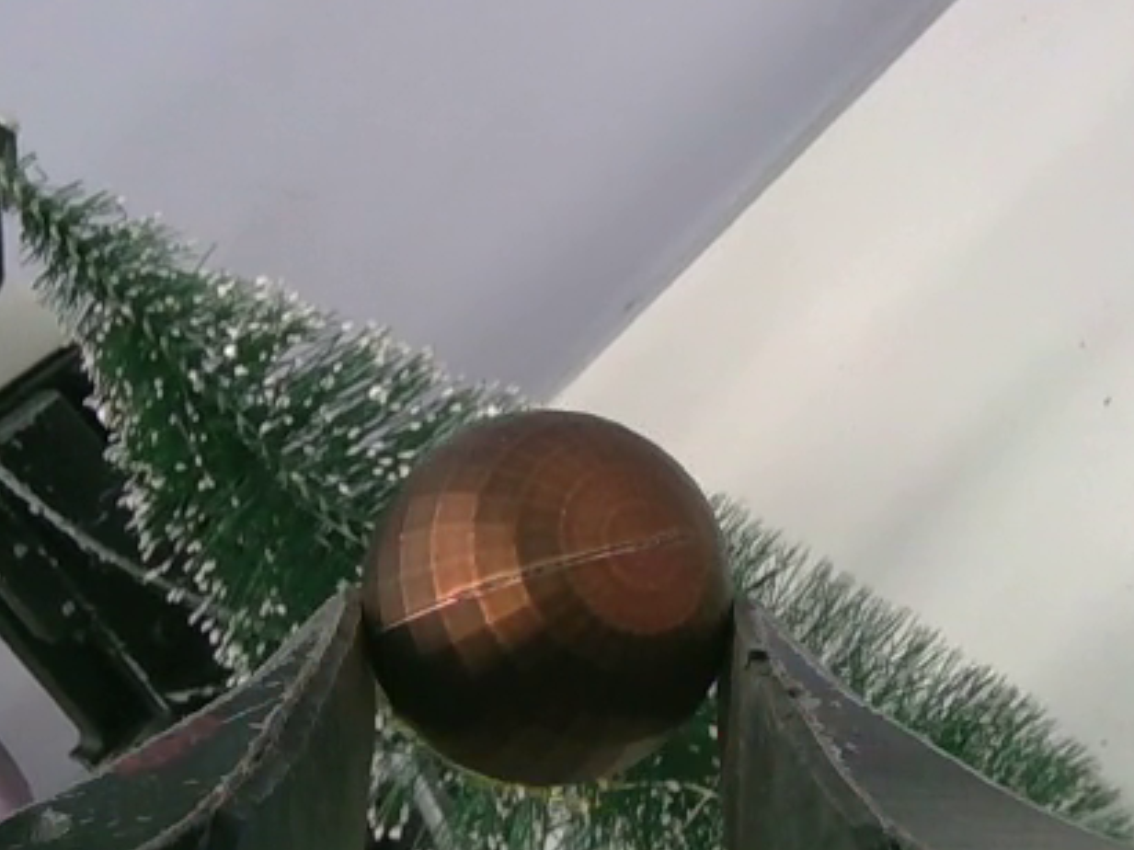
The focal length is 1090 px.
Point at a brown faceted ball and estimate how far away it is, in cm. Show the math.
Pixel: (544, 591)
Endpoints: (546, 412), (546, 785)
Apparent size = 785 - 412 = 373 px
Physical size ≈ 4.7 cm
Depth = focal length × physical size / apparent size = 1090 × 4.7 / 373 = 13.7 cm
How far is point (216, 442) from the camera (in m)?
0.19
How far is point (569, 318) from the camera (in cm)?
75.9
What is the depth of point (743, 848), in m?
0.12
